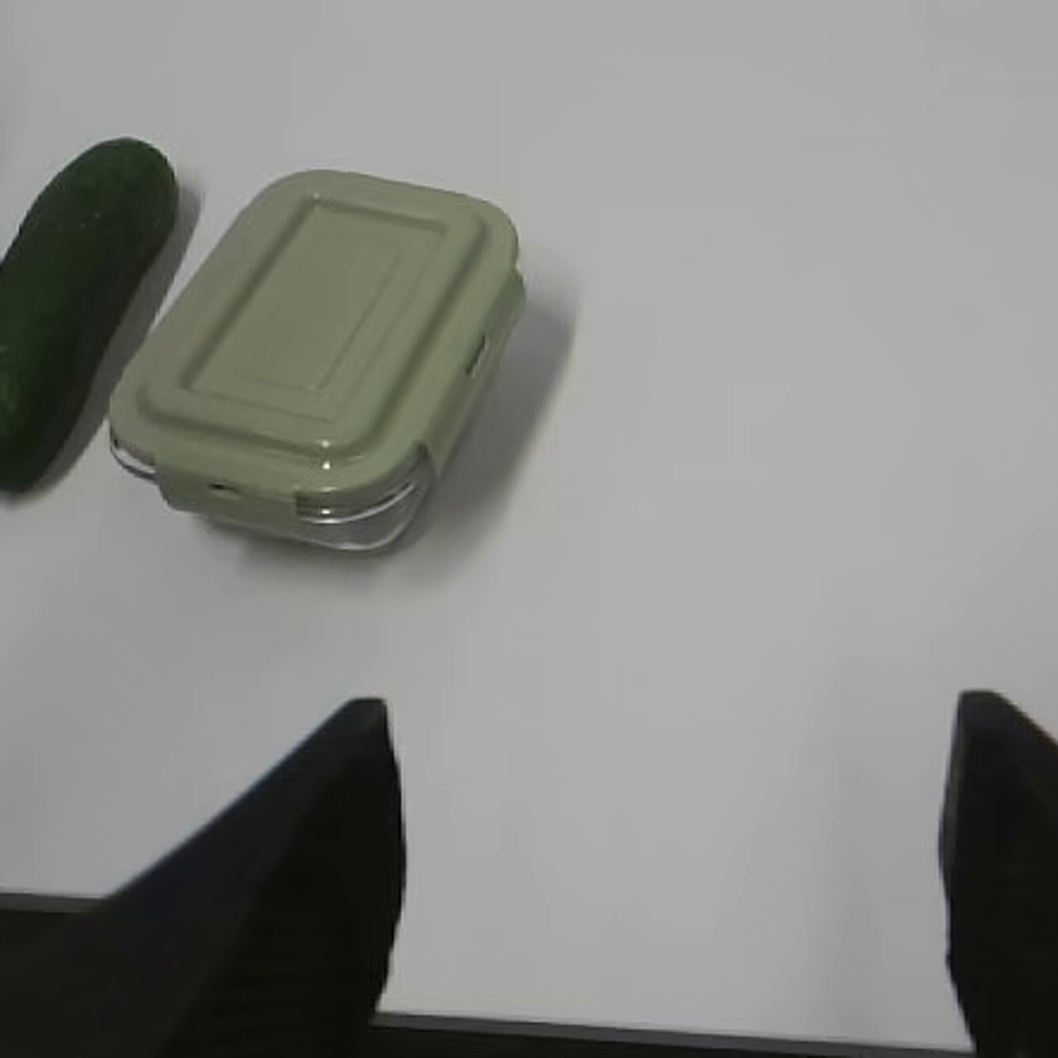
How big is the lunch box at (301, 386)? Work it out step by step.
True span ≈ 13.0 cm
Edge pixels: (232, 525), (402, 185)
Span in pixels = √((402 − 232)² + (525 − 185)²) = 380 px
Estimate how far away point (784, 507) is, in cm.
40.6
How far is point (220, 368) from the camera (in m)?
0.354
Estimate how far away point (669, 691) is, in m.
0.366
